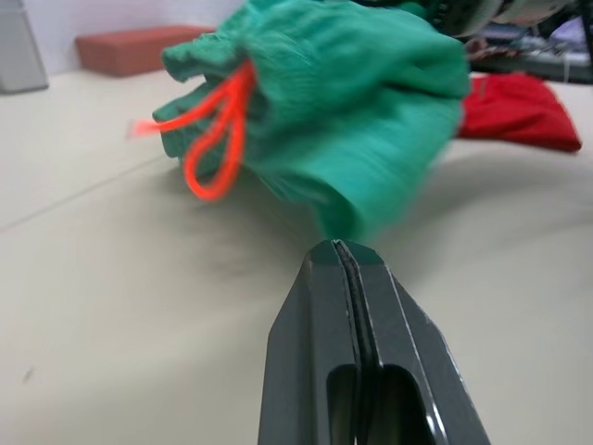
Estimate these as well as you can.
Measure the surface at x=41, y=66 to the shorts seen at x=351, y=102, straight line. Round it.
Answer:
54 cm
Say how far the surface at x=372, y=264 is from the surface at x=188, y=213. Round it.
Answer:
19 cm
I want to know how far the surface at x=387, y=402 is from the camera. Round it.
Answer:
6 cm
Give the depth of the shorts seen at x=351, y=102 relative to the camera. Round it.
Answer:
17 cm
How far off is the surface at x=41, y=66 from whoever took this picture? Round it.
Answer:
51 cm
